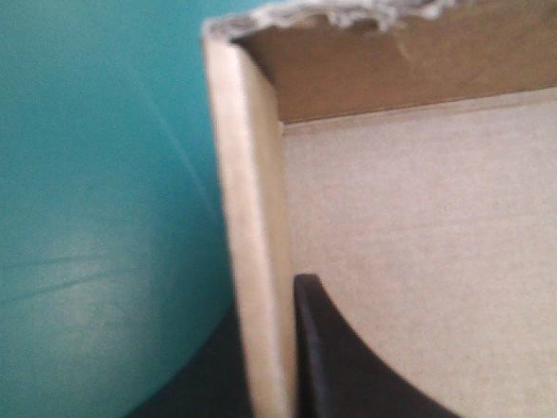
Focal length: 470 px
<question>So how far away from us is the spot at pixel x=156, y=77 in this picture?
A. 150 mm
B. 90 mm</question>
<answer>A</answer>
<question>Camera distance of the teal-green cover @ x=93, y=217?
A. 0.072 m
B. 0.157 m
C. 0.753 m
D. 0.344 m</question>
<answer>B</answer>
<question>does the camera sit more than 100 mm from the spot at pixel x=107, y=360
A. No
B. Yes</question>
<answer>B</answer>
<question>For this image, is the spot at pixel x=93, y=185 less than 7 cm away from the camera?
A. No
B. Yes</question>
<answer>A</answer>
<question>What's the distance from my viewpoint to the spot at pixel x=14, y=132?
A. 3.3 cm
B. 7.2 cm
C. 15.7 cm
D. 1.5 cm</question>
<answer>C</answer>
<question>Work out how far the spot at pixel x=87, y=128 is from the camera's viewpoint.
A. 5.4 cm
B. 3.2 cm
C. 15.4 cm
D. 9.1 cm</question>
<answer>C</answer>
